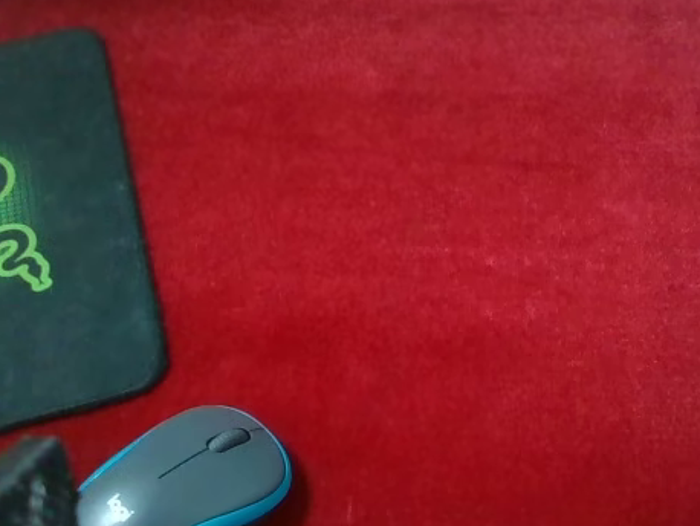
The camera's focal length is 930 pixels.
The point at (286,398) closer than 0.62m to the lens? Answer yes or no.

yes

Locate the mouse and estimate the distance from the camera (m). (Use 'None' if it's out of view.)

(185,503), 0.351m

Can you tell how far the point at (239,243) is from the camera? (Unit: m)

0.474

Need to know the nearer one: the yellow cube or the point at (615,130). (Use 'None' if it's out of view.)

None

